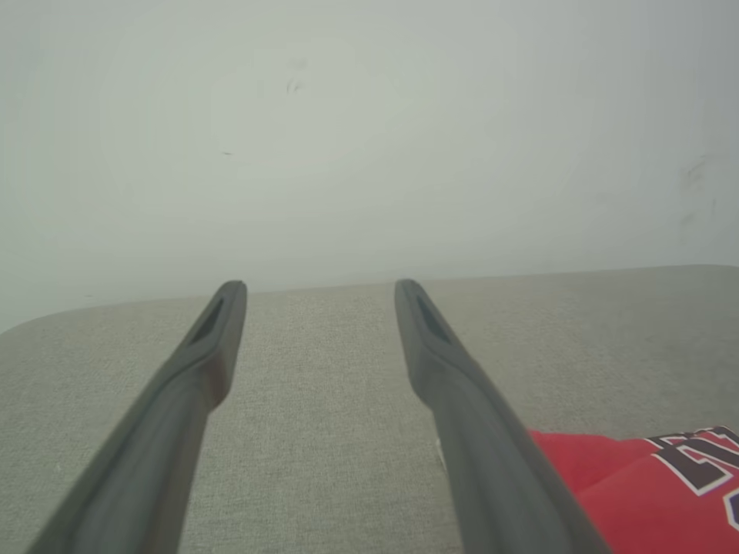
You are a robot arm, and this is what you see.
[request] The white wall @ [336, 116] is less than 400mm from camera, true?
[reply] no
[request] How far does the point at [345, 328] lie from the point of view of this shot, in mm? Digits only.
[reply] 400
[request] Say the depth of the point at [480, 178]. In mm, please. Digits only.
[reply] 640
[request] Check whether the distance from the camera to the point at [599, 433] exceeds 100mm.
[reply] yes
